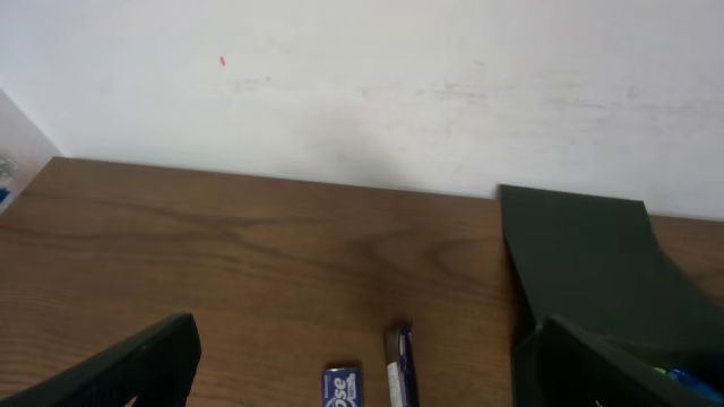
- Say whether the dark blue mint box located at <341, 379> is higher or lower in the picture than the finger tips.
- lower
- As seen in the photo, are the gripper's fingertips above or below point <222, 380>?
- above
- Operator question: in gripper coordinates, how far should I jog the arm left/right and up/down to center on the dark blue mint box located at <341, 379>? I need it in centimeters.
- left 2.3 cm, down 24.4 cm
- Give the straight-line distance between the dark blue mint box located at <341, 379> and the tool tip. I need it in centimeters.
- 30.3 cm
